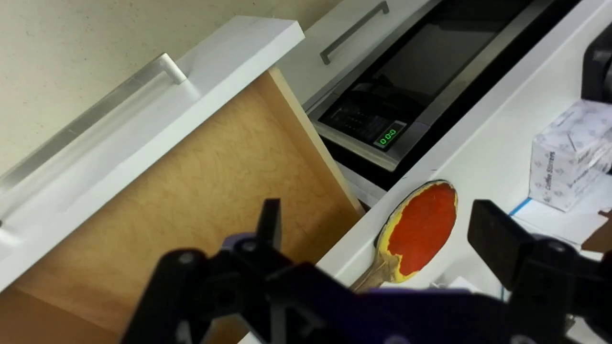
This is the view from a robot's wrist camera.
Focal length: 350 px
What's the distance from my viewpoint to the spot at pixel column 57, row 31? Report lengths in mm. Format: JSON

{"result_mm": 882}

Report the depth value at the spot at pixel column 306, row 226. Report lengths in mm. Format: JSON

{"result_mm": 626}

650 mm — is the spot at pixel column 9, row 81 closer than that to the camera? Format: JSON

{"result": false}

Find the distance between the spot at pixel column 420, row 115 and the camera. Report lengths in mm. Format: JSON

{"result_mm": 627}

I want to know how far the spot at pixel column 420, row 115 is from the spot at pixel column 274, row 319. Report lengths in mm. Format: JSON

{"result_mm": 589}

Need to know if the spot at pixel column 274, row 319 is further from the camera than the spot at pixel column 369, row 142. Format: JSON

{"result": false}

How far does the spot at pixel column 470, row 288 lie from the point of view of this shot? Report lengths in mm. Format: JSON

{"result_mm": 567}

